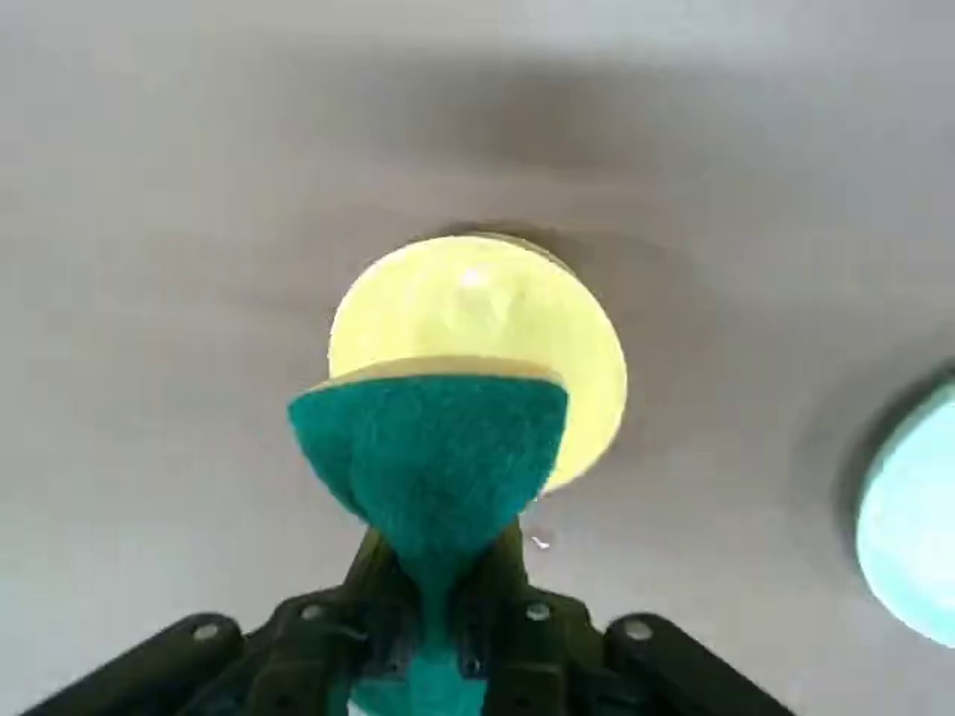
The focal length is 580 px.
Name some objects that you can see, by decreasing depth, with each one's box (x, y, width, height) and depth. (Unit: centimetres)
1. light blue plate: [857, 382, 98, 265]; 26.7 cm
2. yellow plate: [328, 234, 299, 257]; 23.3 cm

